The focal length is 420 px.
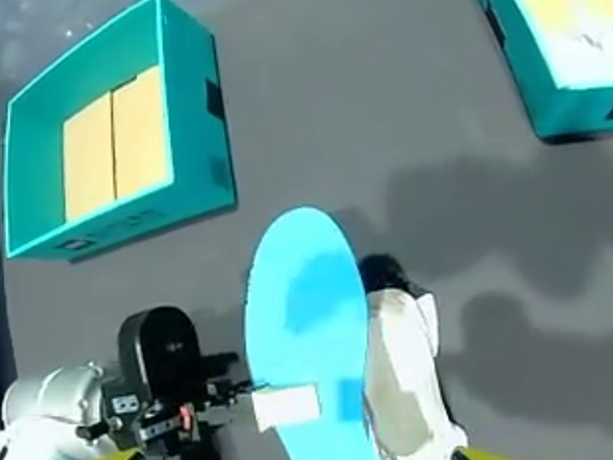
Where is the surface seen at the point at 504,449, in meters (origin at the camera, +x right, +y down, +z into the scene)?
(0.241, 0.249, 0.410)

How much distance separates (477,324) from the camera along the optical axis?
44.4 cm

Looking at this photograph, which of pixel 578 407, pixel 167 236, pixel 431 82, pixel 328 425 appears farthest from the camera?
pixel 167 236

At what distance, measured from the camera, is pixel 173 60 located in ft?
1.606

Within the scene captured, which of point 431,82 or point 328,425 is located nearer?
point 328,425

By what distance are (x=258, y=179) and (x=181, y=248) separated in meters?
0.154

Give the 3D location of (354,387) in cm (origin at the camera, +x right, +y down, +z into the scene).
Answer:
(3.1, 9.8, 24.9)

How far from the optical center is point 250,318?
28.5cm

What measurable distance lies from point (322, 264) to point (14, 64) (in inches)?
119.30

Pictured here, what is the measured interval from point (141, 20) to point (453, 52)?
42.8 centimetres

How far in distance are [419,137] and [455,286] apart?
18.3cm

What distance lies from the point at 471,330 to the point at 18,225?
0.693 metres

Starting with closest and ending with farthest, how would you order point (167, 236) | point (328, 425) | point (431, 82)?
point (328, 425)
point (431, 82)
point (167, 236)

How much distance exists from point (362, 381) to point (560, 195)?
346 millimetres

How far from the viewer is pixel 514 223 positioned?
1.453 feet

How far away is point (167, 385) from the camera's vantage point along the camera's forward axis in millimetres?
284

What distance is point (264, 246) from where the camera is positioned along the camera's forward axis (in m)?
0.298

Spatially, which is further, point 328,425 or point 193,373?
point 193,373

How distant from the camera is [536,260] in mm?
429

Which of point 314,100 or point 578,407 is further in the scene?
point 314,100

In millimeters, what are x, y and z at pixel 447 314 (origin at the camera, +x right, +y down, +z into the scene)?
(163, 93, 458)

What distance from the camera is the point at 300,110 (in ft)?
1.816

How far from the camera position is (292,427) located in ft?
0.845
